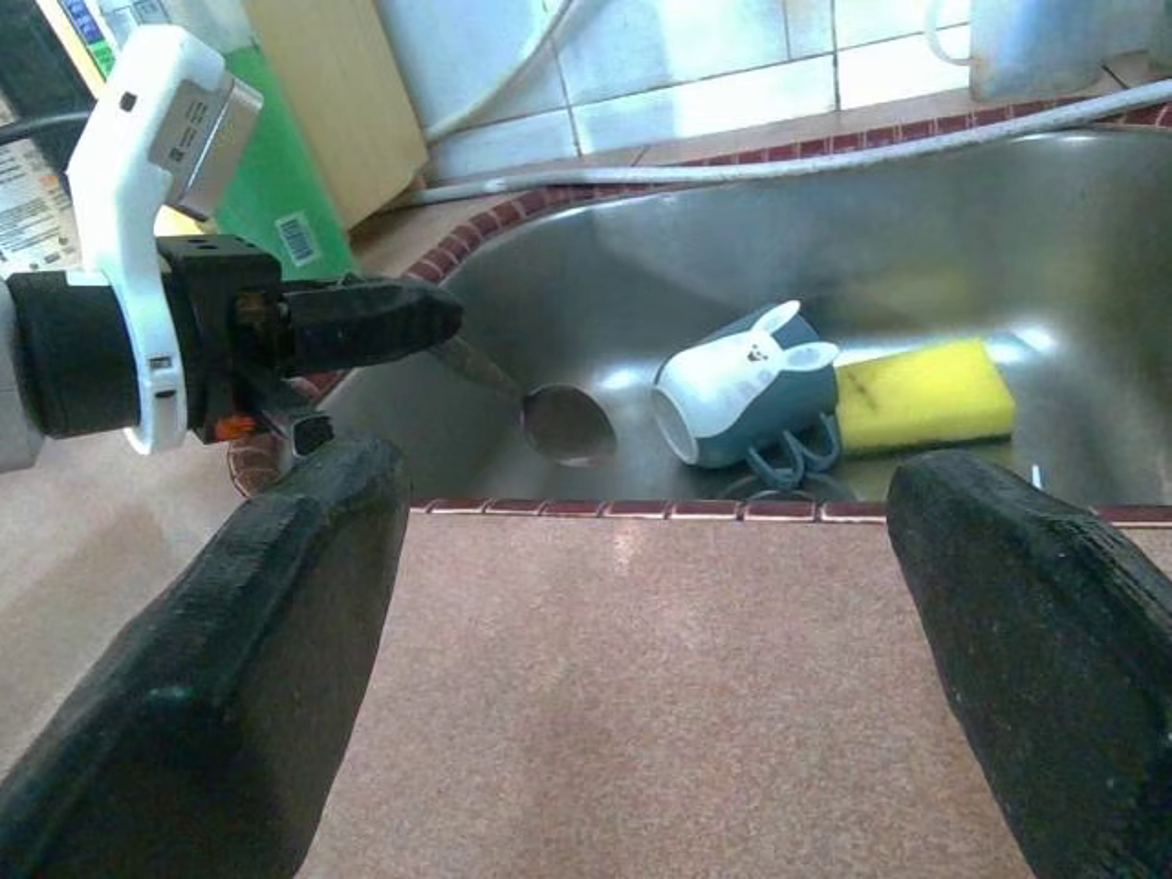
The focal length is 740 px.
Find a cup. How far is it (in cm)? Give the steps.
Pixel: (751, 392)
Edge pixels: (676, 452), (833, 368)
Span in pixels = √((833 - 676)² + (452 - 368)²) = 178 px
Physical span ≈ 10.4 cm
Depth = focal length · physical span / span in pixels = 740 · 10.4 / 178 = 43.2 cm
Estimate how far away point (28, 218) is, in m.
0.562
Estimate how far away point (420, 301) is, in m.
0.263
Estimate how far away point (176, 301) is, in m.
0.201
